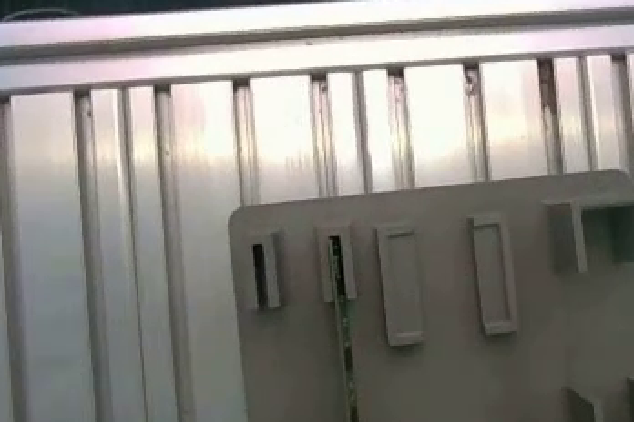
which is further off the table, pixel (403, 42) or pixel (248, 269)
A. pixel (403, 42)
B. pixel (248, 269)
B
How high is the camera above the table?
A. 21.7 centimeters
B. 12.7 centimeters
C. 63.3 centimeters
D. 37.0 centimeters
D
